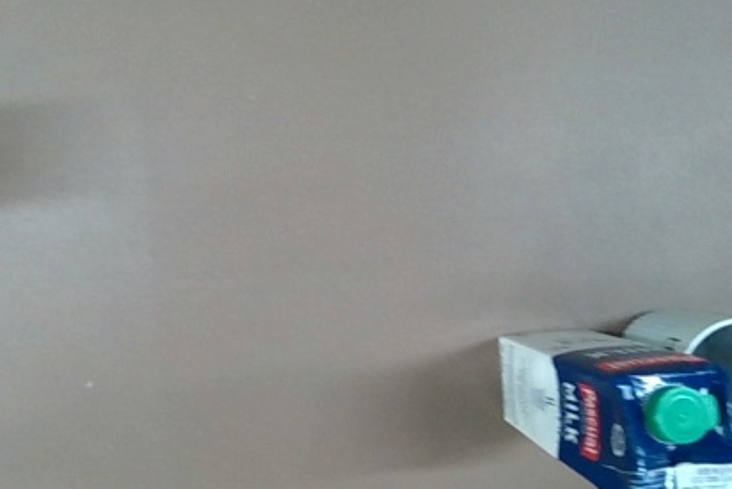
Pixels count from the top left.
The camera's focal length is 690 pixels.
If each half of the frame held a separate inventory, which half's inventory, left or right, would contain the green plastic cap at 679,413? right
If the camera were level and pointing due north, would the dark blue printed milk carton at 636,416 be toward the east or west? east
